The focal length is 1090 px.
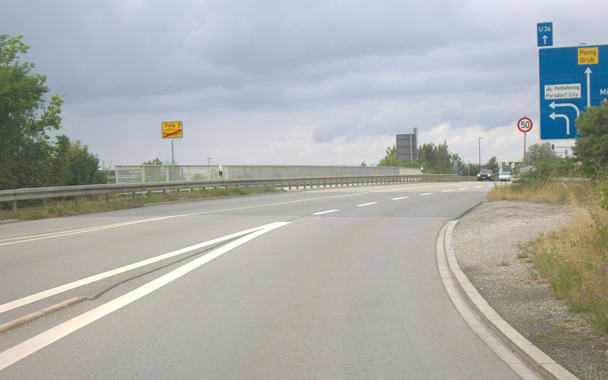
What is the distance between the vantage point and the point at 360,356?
9.05m

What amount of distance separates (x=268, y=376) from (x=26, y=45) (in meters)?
33.1

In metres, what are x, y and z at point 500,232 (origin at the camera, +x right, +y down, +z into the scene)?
(4.11, 0.88, 22.77)

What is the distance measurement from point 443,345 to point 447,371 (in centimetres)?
132

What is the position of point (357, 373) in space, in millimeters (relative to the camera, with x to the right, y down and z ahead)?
(413, 1414, 8439)

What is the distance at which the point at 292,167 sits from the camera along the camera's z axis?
64300mm

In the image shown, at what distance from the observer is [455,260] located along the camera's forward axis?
18.0 metres

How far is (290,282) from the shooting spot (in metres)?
14.9

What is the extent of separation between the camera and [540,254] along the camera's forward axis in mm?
17156

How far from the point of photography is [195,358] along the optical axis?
901 cm

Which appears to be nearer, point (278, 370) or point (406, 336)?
point (278, 370)

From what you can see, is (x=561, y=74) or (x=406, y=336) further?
(x=561, y=74)

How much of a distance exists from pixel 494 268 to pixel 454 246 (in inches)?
173

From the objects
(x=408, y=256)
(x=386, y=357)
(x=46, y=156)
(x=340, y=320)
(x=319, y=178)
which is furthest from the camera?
(x=319, y=178)

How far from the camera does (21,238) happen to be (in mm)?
23983

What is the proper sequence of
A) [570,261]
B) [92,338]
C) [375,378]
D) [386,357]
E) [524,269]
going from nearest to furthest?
[375,378] < [386,357] < [92,338] < [570,261] < [524,269]

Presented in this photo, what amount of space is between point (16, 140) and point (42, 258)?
63.9 feet

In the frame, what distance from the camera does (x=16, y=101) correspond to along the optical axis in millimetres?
36058

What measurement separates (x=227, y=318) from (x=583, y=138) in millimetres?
31114

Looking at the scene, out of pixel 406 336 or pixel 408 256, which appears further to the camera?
pixel 408 256

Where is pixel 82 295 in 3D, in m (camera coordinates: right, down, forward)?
(-2.73, 1.29, 13.39)

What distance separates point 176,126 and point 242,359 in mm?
33887

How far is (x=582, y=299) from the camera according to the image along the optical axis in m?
10.8
